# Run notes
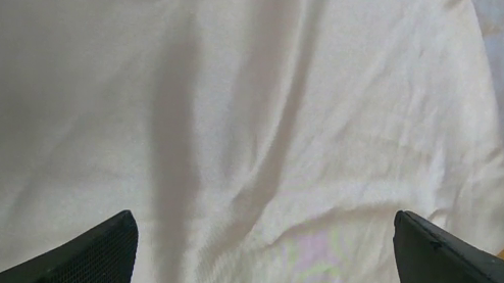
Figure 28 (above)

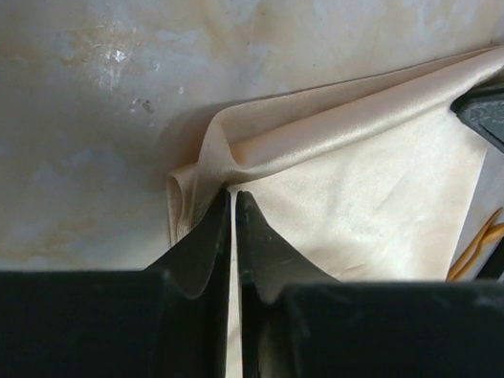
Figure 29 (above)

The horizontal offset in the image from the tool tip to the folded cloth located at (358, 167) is 6.1cm right.
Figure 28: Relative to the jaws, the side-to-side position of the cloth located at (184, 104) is 4.0cm left.
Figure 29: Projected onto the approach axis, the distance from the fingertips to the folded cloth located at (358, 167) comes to 4.3cm.
